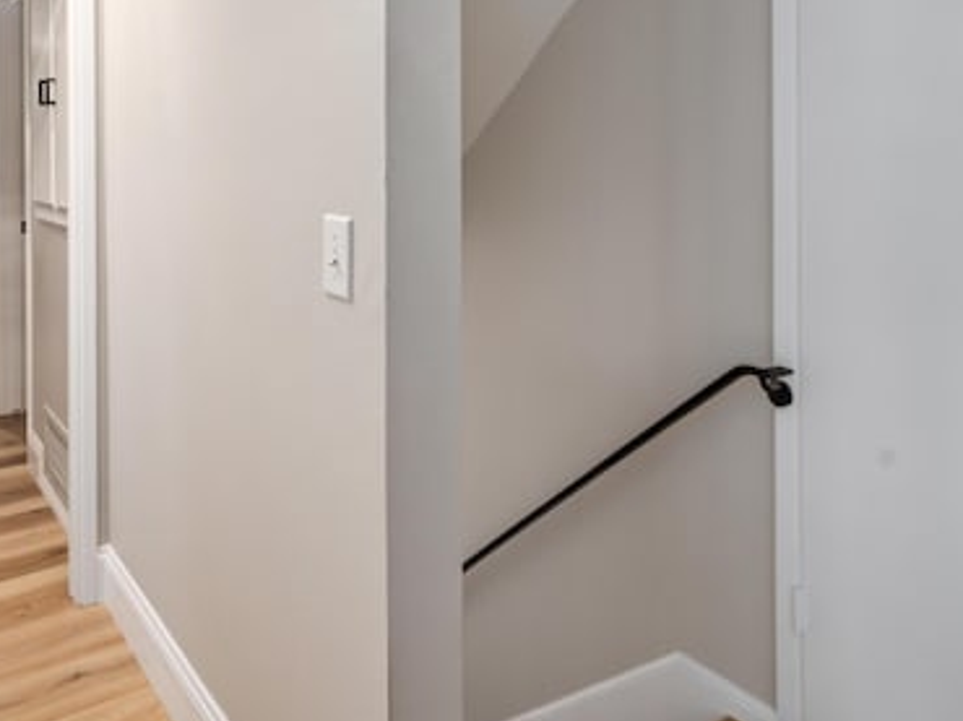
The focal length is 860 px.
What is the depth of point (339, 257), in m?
1.258
